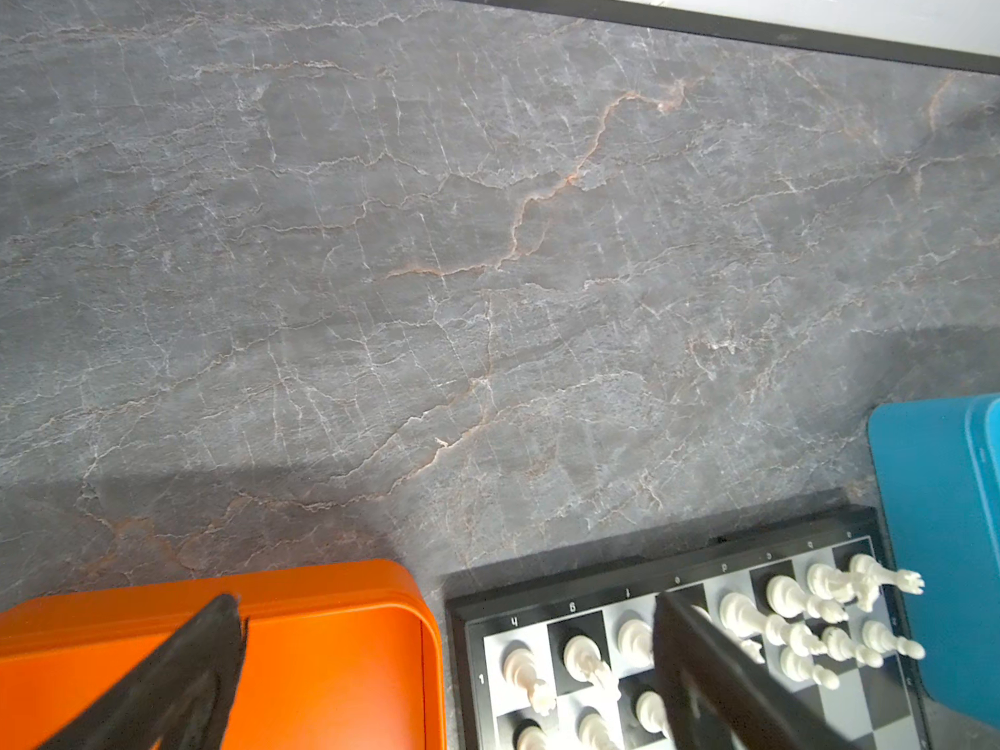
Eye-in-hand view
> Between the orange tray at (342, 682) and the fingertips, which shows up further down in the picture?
The orange tray at (342, 682).
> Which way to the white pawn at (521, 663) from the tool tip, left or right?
Right.
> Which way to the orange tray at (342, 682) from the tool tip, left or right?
Left.
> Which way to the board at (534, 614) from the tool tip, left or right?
Right.
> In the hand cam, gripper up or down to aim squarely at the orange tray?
Down.
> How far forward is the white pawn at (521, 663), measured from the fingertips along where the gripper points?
0.063 m.
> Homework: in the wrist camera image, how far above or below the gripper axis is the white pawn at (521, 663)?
0.121 m down.
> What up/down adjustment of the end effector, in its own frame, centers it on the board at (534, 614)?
0.113 m down.
